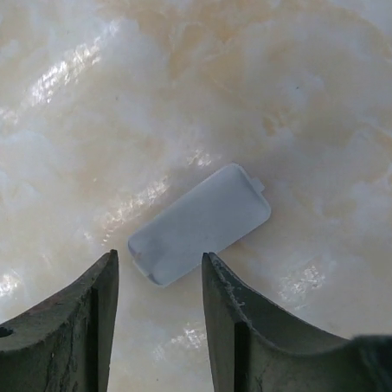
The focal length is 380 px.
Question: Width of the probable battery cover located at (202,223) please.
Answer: That'd be about 2.7 centimeters.

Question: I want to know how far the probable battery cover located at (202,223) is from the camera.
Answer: The depth is 15.7 centimeters.

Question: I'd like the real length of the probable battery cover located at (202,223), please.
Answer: I'd put the probable battery cover located at (202,223) at 6.3 centimeters.

